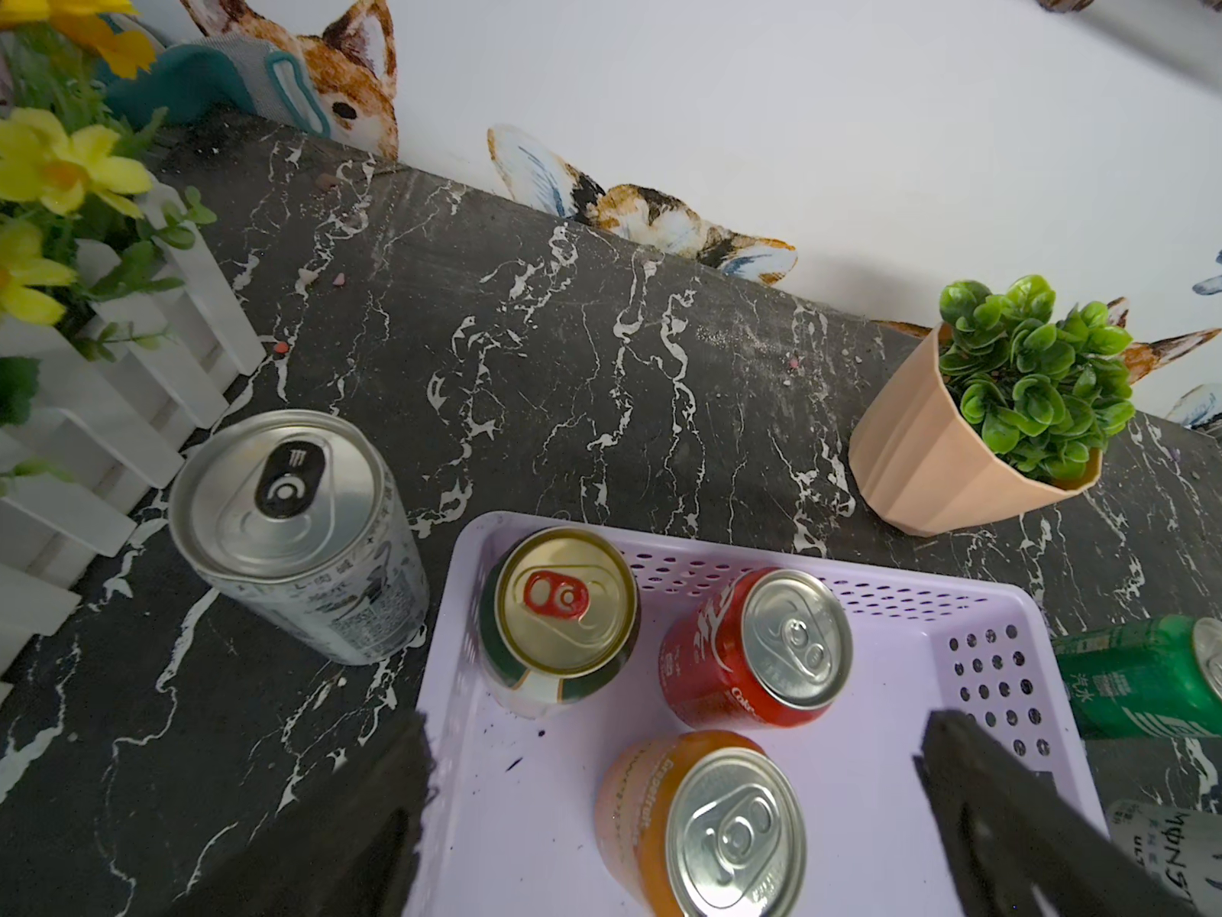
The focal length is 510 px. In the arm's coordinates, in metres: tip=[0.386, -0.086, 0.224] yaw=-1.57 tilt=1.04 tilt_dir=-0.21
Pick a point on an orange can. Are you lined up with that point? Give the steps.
Orange can: at (697, 813)
Spot straight below the gripper: (547, 762)
Error right in the picture ≈ 0.041 m
Error up in the picture ≈ -0.017 m
Picture right, in the arm's axes = (cos(yaw), sin(yaw)) = (cos(-1.57), sin(-1.57)) = (0.001, -1.000)
Picture up, in the arm's axes = (-sin(yaw), cos(yaw)) = (1.000, 0.001)
Move = error right × picture right + error up × picture up = 0.041 × (0.001, -1.000) + (-0.017) × (1.000, 0.001) = (-0.017, -0.041) m
Goal = tip + move = (0.386, -0.086) + (-0.017, -0.041) = (0.369, -0.127) m
Length of the move = √((-0.017)² + (-0.041)²) = 0.044 m
Lined up (within 0.02 m)? 0.044 ≥ 0.02, so no
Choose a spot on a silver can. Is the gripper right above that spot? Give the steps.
Silver can: at (290, 529)
Spot straight below the gripper: (547, 762)
Error right in the picture ≈ -0.100 m
Error up in the picture ≈ 0.055 m
Picture right, in the arm's axes = (cos(yaw), sin(yaw)) = (cos(-1.57), sin(-1.57)) = (0.001, -1.000)
Picture up, in the arm's axes = (-sin(yaw), cos(yaw)) = (1.000, 0.001)
Move = error right × picture right + error up × picture up = -0.100 × (0.001, -1.000) + 0.055 × (1.000, 0.001) = (0.055, 0.100) m
Goal = tip + move = (0.386, -0.086) + (0.055, 0.100) = (0.441, 0.014) m
Length of the move = √(0.055² + 0.100²) = 0.114 m
Lined up (within 0.02 m)? 0.114 ≥ 0.02, so no
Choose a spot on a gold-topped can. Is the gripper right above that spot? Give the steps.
Gold-topped can: at (560, 594)
Spot straight below the gripper: (547, 762)
Error right in the picture ≈ -0.015 m, after correcting for the viewing angle (in raw pixels, the point is right of the landing spot)
Error up in the picture ≈ 0.051 m
Picture right, in the arm's axes = (cos(yaw), sin(yaw)) = (cos(-1.57), sin(-1.57)) = (0.001, -1.000)
Picture up, in the arm's axes = (-sin(yaw), cos(yaw)) = (1.000, 0.001)
Move = error right × picture right + error up × picture up = -0.015 × (0.001, -1.000) + 0.051 × (1.000, 0.001) = (0.051, 0.015) m
Goal = tip + move = (0.386, -0.086) + (0.051, 0.015) = (0.437, -0.071) m
Length of the move = √(0.051² + 0.015²) = 0.053 m
Lined up (within 0.02 m)? 0.053 ≥ 0.02, so no
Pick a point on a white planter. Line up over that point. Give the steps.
White planter: at (112, 422)
Spot straight below the gripper: (547, 762)
Error right in the picture ≈ -0.214 m
Error up in the picture ≈ 0.123 m
Picture right, in the arm's axes = (cos(yaw), sin(yaw)) = (cos(-1.57), sin(-1.57)) = (0.001, -1.000)
Picture up, in the arm's axes = (-sin(yaw), cos(yaw)) = (1.000, 0.001)
Move = error right × picture right + error up × picture up = -0.214 × (0.001, -1.000) + 0.123 × (1.000, 0.001) = (0.123, 0.214) m
Goal = tip + move = (0.386, -0.086) + (0.123, 0.214) = (0.509, 0.128) m
Length of the move = √(0.123² + 0.214²) = 0.247 m
Already lined up (within 0.02 m)? 0.247 ≥ 0.02, so no
